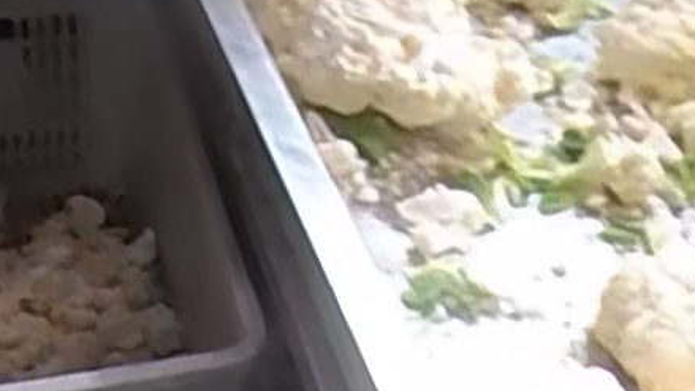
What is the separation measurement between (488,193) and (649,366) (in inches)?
7.57

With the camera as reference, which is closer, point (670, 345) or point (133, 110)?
point (670, 345)

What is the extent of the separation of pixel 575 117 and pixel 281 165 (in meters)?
0.289

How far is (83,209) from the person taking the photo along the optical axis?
4.023 feet

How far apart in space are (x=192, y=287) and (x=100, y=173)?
0.270 m

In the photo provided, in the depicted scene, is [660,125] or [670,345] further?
[660,125]

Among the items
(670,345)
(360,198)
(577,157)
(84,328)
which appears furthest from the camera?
(84,328)

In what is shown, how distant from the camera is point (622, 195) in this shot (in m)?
0.818

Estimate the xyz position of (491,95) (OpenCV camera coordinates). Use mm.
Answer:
(93, -65, 782)

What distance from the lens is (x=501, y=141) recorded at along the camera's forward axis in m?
0.852

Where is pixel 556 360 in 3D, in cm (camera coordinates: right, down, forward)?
(12.0, 9.5, 69.3)

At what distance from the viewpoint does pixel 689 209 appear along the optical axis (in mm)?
837

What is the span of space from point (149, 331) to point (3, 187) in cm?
31.0

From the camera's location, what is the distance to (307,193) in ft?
2.160

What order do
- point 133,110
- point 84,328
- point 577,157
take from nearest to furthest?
point 577,157
point 84,328
point 133,110

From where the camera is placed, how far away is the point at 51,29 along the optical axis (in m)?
1.171

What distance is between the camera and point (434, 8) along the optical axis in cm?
84.7

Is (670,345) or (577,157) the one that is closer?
(670,345)

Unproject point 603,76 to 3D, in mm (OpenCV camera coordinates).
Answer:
(195, -91, 926)

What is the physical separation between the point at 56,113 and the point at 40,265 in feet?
0.741

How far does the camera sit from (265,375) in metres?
0.803

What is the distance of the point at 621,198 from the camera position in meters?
0.819

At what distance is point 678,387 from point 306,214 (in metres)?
0.218
